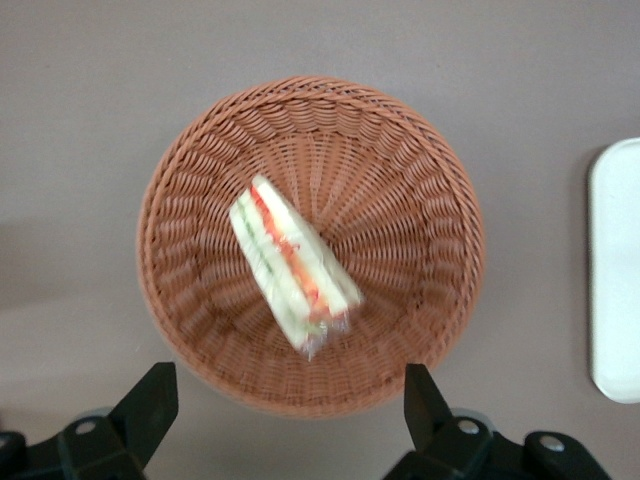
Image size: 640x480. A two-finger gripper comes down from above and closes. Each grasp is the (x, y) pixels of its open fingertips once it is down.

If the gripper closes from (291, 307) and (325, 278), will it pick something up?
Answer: No

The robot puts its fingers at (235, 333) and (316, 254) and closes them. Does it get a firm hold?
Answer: No

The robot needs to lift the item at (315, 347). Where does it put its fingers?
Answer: [[264, 330], [353, 254]]

